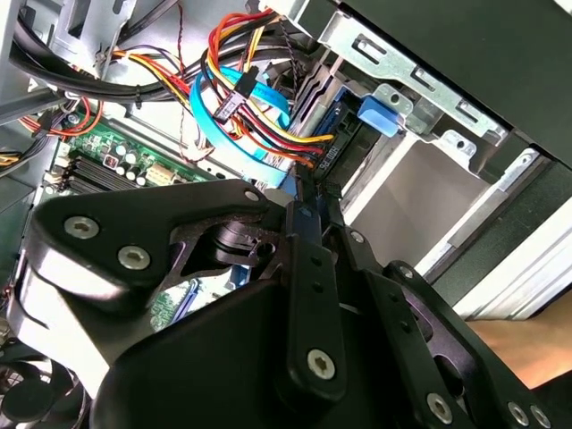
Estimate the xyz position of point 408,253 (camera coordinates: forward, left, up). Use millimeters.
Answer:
(214, -75, -25)

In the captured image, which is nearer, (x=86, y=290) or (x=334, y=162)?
(x=86, y=290)

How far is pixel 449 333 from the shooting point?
0.328 feet

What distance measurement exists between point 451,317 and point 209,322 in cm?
7.7

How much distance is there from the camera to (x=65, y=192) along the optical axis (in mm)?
314

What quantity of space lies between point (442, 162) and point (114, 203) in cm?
20.2

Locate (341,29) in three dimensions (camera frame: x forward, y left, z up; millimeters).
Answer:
(121, -20, 63)

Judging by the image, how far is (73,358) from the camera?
0.07 meters

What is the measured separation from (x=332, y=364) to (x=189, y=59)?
0.891 ft

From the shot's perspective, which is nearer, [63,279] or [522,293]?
[63,279]

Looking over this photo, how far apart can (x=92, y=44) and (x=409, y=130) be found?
0.663ft

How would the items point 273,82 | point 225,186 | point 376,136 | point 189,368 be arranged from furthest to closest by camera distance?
point 273,82 > point 376,136 > point 225,186 > point 189,368

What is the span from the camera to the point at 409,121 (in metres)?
0.15

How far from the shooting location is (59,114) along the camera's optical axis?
27.0cm

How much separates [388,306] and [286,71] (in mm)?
213

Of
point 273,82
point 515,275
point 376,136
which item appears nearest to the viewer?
point 376,136

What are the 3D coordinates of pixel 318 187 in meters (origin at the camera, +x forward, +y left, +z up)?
(0.156, -0.015, 0.011)

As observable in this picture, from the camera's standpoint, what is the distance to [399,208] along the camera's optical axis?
254mm

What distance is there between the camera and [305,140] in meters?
0.15

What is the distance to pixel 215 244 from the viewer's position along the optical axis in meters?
0.11

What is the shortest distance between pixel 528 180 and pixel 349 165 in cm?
7.4

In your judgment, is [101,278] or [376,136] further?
[376,136]

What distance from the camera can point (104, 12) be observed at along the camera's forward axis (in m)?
0.21
